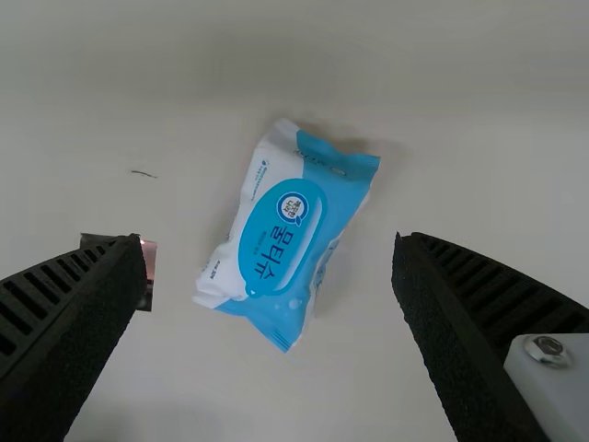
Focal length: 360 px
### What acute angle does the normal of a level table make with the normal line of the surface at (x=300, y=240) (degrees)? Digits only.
3

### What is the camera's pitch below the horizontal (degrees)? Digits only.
83

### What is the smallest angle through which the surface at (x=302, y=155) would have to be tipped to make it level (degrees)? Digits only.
45

